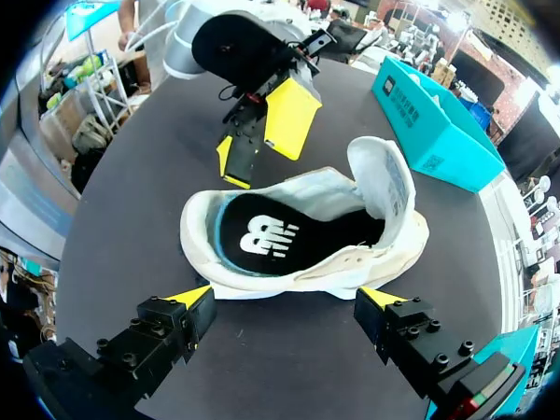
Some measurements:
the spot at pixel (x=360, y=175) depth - 0.142m.
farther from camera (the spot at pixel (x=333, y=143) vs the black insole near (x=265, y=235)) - The spot at pixel (x=333, y=143).
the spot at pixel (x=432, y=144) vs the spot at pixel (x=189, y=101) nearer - The spot at pixel (x=432, y=144).
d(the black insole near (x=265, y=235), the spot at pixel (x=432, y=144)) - 0.343m.
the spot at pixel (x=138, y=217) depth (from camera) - 0.230m.
